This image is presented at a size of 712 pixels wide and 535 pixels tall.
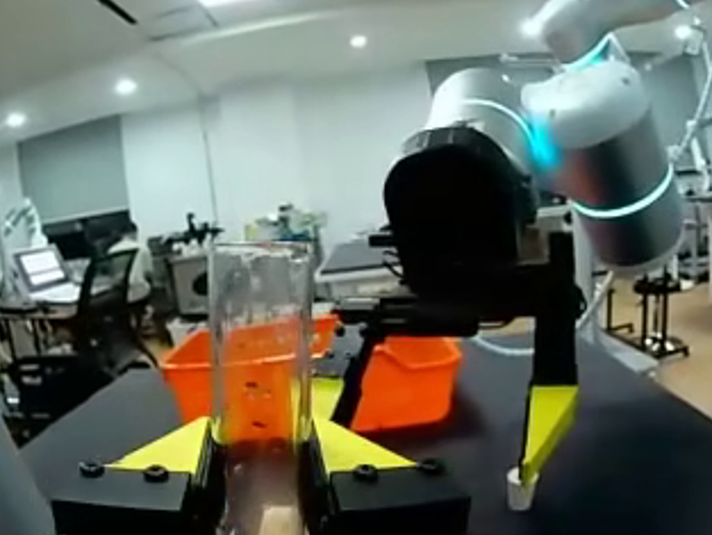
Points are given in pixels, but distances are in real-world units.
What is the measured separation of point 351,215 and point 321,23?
84.29 inches

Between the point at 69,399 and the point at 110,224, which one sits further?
the point at 110,224

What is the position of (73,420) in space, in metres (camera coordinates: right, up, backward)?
(-0.336, -0.195, -0.498)

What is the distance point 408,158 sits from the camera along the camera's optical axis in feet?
0.772

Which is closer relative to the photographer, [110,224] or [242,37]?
[242,37]

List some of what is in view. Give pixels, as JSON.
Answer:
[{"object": "test tube", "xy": [262, 356]}]

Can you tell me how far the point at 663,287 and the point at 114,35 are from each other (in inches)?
163.26

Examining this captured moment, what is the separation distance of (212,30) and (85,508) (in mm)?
4092

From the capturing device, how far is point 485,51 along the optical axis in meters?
5.036

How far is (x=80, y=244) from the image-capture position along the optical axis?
513.3 cm

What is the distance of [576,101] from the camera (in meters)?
0.326

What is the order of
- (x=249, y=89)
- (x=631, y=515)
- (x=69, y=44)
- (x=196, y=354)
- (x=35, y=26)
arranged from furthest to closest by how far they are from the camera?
(x=249, y=89), (x=69, y=44), (x=35, y=26), (x=196, y=354), (x=631, y=515)

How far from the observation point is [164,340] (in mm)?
3992

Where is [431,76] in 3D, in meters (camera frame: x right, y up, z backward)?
(0.923, 2.140, -5.179)

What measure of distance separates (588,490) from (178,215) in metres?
5.425

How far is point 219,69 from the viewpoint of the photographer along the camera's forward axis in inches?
171.22

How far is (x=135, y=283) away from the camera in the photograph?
4157 millimetres

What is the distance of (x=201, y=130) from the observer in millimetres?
5108
